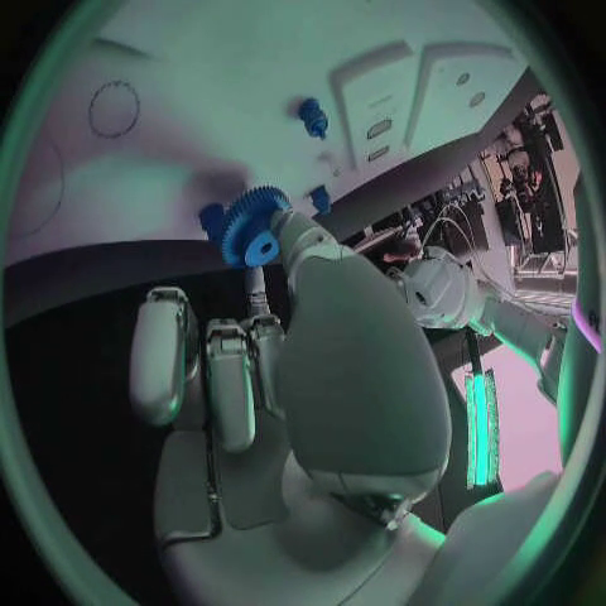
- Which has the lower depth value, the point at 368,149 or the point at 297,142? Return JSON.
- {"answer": "point at 297,142"}
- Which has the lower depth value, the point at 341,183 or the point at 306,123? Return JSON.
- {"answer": "point at 306,123"}
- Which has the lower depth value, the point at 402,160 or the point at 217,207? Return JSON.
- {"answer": "point at 217,207"}
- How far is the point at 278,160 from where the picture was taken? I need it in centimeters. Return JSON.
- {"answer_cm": 11.4}
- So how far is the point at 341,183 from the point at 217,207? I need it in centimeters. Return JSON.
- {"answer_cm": 14.6}
